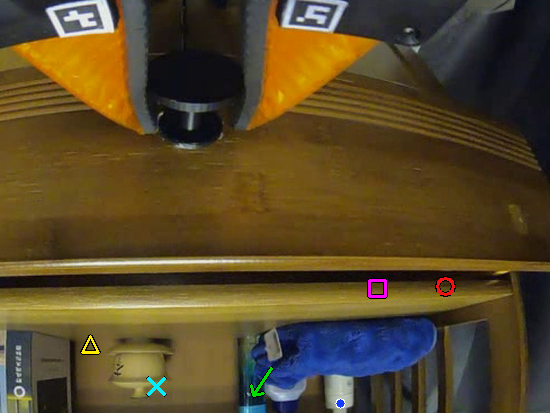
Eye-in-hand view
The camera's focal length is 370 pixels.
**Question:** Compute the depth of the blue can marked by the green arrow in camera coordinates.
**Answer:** roughly 54.0 centimetres

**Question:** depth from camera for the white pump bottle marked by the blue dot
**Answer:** roughly 57.0 centimetres

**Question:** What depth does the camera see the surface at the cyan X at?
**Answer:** roughly 53.5 centimetres

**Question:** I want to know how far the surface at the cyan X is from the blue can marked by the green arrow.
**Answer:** roughly 17.0 centimetres

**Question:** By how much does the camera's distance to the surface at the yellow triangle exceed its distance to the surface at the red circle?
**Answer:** roughly 30.9 centimetres

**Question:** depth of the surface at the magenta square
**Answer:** roughly 20.5 centimetres

